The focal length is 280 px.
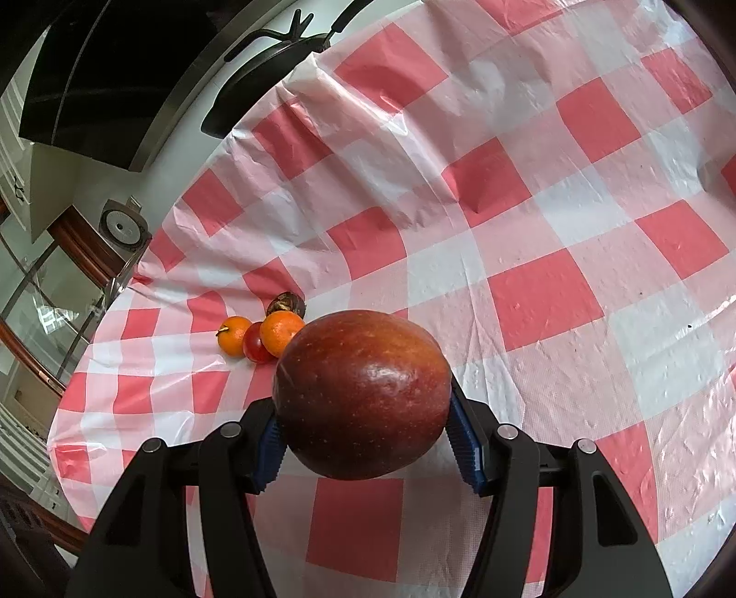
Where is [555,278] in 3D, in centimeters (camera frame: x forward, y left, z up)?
(13.5, -10.5, 1.5)

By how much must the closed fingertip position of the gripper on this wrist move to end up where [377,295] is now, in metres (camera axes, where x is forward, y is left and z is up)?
(0.094, -0.006, 0.044)

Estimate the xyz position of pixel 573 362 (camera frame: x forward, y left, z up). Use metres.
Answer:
(0.103, -0.093, -0.026)

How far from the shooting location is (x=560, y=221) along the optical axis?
15.4 cm

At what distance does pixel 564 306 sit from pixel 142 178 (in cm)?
128.9

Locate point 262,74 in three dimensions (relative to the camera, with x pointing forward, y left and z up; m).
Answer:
(0.311, 0.165, 0.359)

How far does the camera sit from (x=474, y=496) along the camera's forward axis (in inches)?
3.67

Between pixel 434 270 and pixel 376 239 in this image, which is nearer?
pixel 434 270

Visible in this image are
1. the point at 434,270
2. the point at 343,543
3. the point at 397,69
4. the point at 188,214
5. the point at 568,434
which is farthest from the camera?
the point at 188,214

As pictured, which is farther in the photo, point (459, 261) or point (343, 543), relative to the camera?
point (459, 261)

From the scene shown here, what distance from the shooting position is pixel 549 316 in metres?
0.126

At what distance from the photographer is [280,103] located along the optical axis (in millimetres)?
160

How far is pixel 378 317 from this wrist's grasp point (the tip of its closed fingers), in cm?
4.6

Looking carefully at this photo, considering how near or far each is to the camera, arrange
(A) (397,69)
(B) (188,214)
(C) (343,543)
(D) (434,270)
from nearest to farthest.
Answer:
1. (C) (343,543)
2. (A) (397,69)
3. (D) (434,270)
4. (B) (188,214)

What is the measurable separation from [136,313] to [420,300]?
378 mm

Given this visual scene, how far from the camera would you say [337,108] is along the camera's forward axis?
0.516 feet

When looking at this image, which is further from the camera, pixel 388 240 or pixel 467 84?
pixel 388 240

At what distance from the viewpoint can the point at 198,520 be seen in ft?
0.539

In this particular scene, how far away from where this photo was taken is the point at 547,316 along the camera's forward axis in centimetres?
12.6

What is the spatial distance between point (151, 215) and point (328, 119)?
1.167 meters

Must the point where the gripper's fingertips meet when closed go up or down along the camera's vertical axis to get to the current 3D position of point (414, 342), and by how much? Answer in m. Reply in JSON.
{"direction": "up", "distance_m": 0.025}

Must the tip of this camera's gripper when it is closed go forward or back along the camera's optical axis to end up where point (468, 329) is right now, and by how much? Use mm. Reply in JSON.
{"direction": "forward", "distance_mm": 24}

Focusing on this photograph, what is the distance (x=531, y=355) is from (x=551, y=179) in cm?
13.6

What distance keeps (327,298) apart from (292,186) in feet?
0.352

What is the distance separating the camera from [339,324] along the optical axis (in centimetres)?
9.2

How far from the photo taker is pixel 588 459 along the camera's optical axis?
0.055m

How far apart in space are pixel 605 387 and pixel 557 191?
144 millimetres
